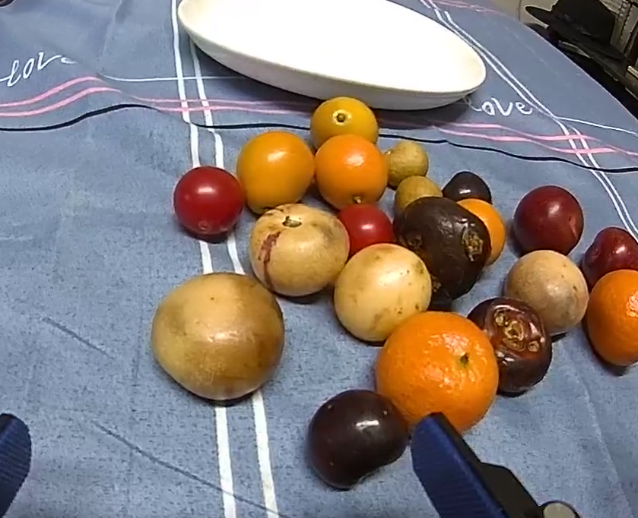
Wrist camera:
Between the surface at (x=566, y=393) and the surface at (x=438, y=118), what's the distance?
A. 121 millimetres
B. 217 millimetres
B.
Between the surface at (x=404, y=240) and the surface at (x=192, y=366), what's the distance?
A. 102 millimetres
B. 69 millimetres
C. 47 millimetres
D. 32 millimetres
A.
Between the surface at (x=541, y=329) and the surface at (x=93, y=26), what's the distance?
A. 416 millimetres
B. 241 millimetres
A.
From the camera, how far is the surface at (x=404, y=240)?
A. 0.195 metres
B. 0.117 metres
A.
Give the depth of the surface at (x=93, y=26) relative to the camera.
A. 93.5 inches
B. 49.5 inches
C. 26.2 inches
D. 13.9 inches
D.
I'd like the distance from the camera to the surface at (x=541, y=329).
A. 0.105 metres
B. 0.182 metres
B.
